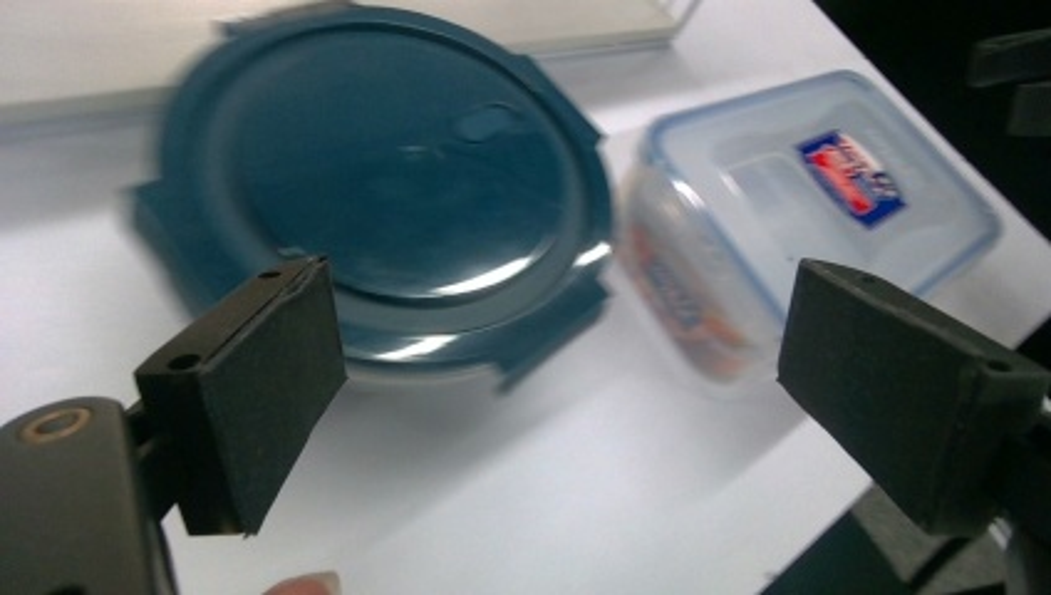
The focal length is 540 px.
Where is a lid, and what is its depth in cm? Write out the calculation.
Pixel: (378, 145)
Edges: (170, 114), (602, 258)
Apparent size = sqrt((602 - 170)^2 + (258 - 114)^2) = 455 px
True size: about 14.0 cm
Depth = focal length * true size / apparent size = 540 * 14.0 / 455 = 16.6 cm
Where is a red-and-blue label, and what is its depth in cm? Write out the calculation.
Pixel: (848, 172)
Edges: (815, 139), (890, 215)
Apparent size = sqrt((890 - 815)^2 + (215 - 139)^2) = 107 px
True size: about 4.9 cm
Depth = focal length * true size / apparent size = 540 * 4.9 / 107 = 24.7 cm
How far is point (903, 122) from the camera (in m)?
0.301
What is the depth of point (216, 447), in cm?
6.7
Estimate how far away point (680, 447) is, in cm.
24.0
